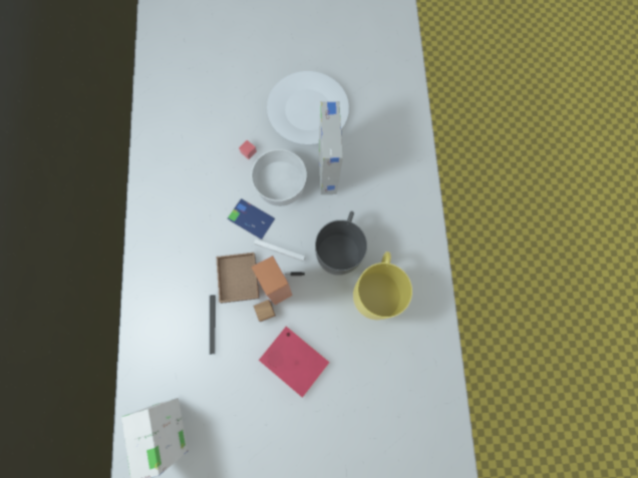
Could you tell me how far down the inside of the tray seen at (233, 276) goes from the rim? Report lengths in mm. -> about 17 millimetres
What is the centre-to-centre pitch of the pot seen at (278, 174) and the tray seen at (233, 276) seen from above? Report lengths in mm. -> about 217 millimetres
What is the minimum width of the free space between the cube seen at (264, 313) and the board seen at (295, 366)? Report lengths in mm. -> about 28 millimetres
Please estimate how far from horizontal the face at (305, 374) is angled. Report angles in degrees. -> about 0 degrees
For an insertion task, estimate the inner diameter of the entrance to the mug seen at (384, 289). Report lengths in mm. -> about 94 millimetres
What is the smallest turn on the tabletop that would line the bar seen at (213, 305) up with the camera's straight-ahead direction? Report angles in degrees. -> about 7 degrees
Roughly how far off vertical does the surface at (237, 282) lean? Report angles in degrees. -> about 90 degrees
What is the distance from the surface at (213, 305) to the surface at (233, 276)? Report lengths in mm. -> about 68 millimetres
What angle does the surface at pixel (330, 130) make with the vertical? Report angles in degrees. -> about 90 degrees
